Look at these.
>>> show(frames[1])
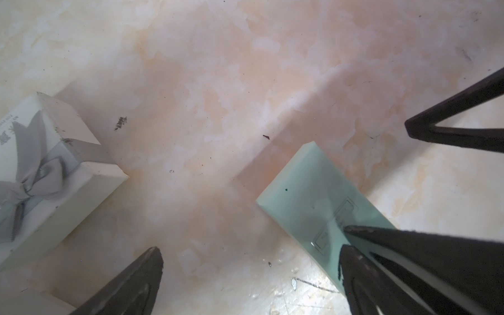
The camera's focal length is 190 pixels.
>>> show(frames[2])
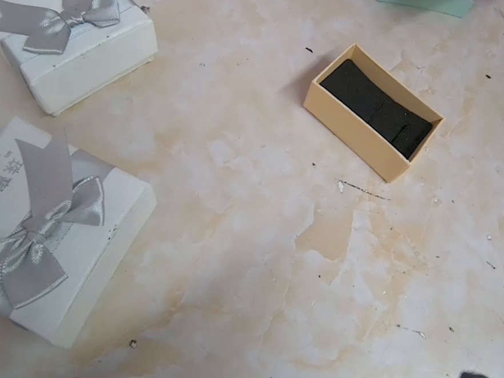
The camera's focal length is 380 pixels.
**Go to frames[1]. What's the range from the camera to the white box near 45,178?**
107mm

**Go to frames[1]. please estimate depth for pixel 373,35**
171mm

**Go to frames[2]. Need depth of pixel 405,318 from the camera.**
213mm

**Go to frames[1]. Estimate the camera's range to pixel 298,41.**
168mm

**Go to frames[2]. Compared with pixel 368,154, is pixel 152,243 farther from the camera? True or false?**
false

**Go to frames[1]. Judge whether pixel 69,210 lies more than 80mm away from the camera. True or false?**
true

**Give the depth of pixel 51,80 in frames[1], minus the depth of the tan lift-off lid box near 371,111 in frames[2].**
-93mm

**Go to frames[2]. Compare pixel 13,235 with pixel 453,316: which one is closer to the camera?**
pixel 13,235

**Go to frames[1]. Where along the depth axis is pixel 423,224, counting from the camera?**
147mm

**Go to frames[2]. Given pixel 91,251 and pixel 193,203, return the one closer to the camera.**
pixel 91,251

